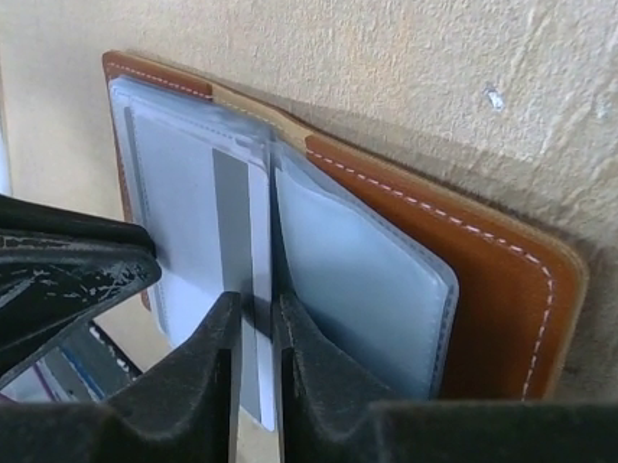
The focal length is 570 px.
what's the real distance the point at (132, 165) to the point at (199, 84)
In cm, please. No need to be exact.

4 cm

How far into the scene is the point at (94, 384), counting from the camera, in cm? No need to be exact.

38 cm

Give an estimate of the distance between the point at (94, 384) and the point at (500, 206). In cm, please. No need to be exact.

35 cm

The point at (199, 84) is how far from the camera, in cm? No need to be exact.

15 cm

